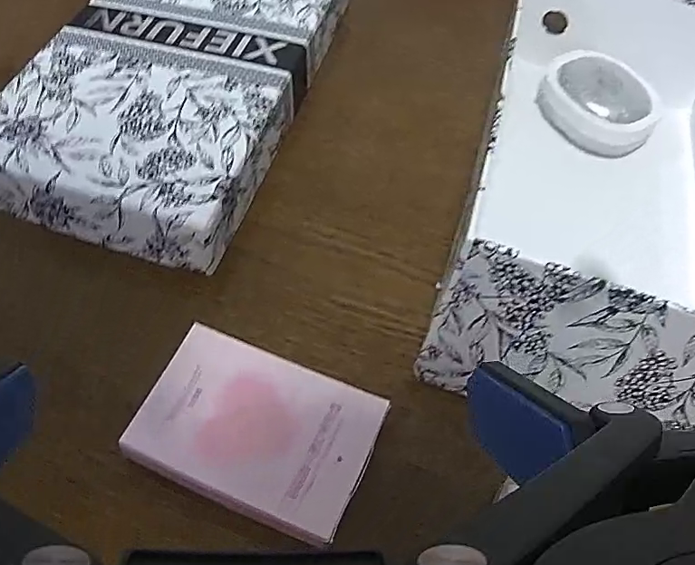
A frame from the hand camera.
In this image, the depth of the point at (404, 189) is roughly 380 millimetres.
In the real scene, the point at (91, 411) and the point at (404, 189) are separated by 207 millimetres, point to point.
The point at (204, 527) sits 260 millimetres from the camera.
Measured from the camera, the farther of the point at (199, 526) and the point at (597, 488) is the point at (199, 526).
